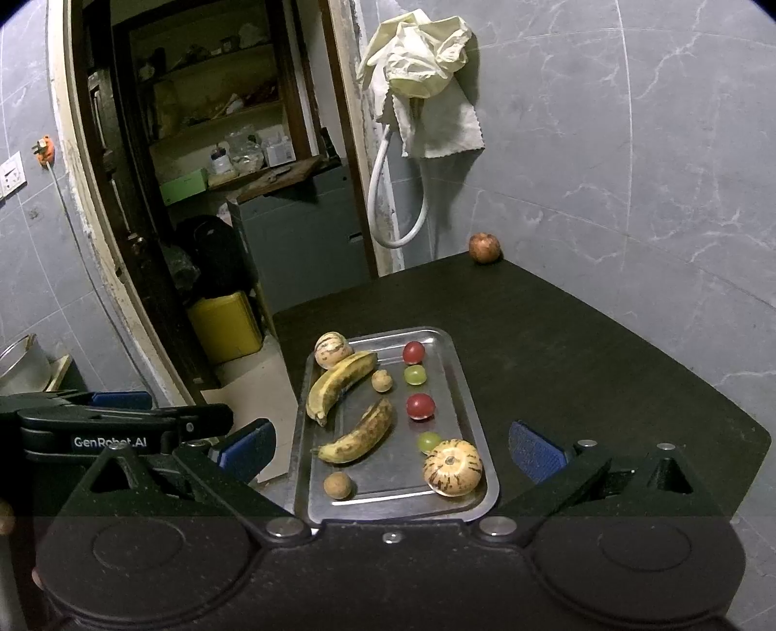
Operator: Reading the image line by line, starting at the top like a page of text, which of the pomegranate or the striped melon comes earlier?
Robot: The pomegranate
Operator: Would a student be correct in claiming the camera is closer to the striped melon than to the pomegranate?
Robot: Yes
